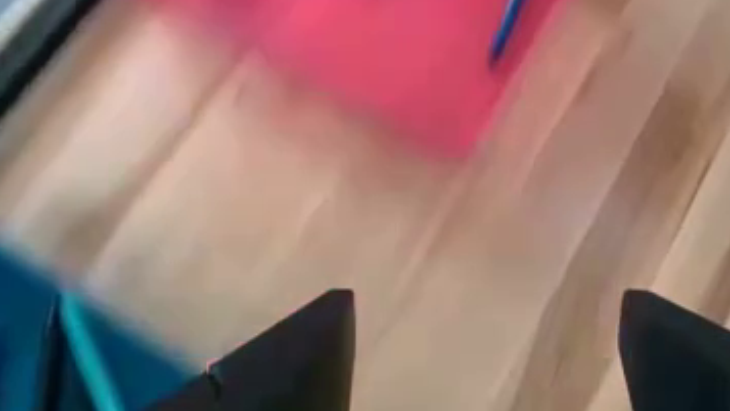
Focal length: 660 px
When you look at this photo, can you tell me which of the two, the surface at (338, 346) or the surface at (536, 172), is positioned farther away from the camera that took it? surface at (536, 172)
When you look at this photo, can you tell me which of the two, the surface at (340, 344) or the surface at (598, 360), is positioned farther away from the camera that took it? surface at (598, 360)
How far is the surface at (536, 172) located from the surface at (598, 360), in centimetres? 10.9
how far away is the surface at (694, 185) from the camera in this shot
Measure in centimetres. 36.0
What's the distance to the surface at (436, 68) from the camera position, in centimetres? 39.5
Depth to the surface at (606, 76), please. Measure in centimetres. 38.4
